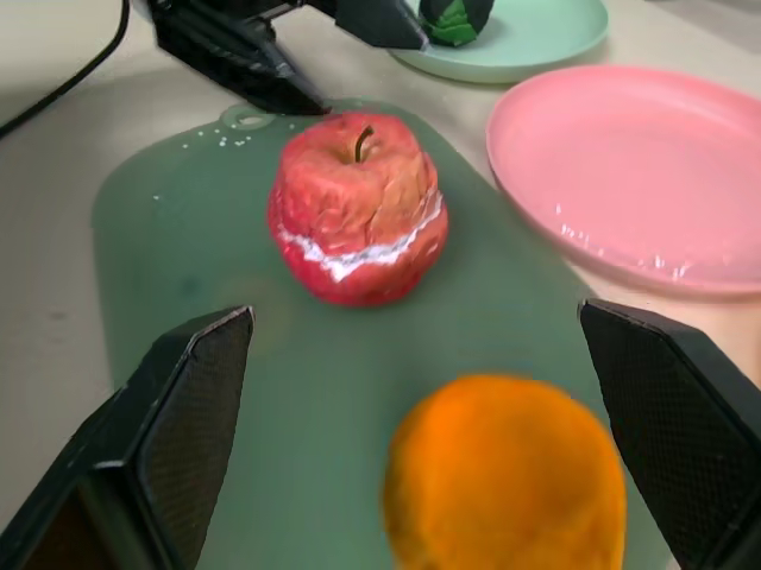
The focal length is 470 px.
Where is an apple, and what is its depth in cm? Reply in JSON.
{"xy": [358, 220], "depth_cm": 17.5}
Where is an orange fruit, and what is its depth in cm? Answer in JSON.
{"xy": [505, 474], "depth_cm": 12.0}
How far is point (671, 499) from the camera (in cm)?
7.1
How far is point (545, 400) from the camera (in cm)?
13.2
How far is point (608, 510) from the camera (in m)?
0.116
